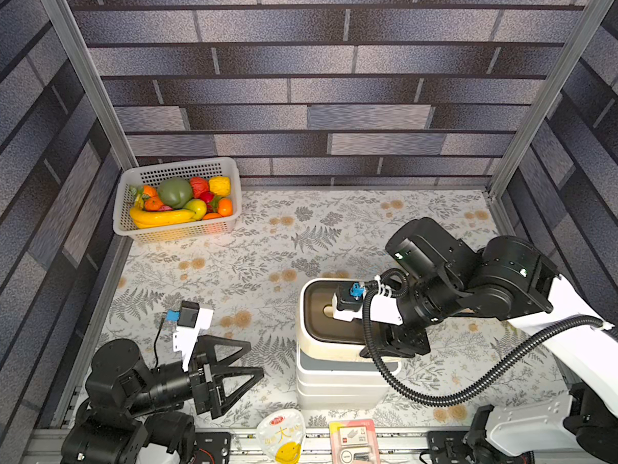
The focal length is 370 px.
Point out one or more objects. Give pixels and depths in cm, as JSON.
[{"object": "green toy apple", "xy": [198, 206], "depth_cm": 106.8}, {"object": "pink stapler blister pack", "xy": [355, 446], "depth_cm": 75.1}, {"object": "yellow toy banana", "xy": [140, 218], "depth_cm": 106.8}, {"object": "red toy fruit", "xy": [199, 185], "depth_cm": 115.2}, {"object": "white yellow snack pouch", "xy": [280, 433], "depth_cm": 69.8}, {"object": "yellow toy pepper", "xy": [220, 185], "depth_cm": 116.6}]
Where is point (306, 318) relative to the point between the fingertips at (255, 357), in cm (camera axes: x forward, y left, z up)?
-1.4, -8.0, 6.6
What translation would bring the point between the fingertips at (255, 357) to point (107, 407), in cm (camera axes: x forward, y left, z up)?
-11.6, 17.4, -2.1
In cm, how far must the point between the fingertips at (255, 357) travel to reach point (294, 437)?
22.5
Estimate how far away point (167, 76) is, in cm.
96.9
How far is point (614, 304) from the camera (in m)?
0.794
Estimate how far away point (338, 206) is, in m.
1.192
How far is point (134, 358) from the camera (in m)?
0.471
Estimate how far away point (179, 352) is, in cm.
54.5
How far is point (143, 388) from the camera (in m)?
0.499
